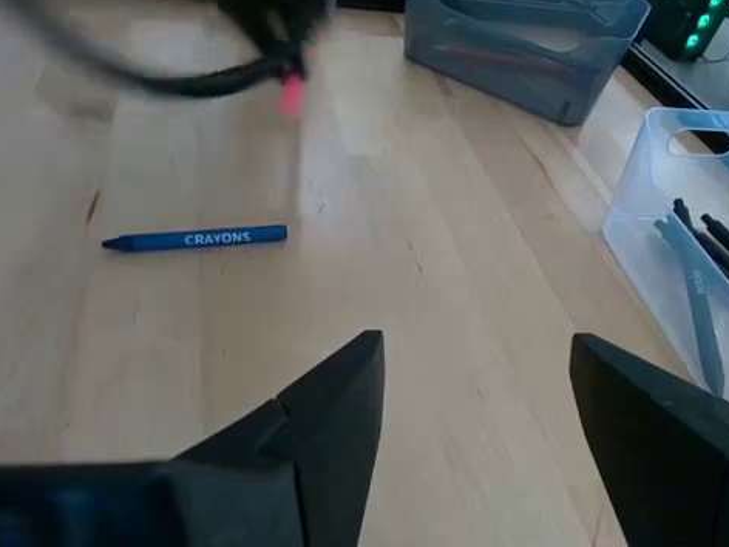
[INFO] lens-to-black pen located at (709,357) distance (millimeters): 255
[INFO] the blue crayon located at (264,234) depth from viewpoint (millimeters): 272
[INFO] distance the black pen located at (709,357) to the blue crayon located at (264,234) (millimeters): 242
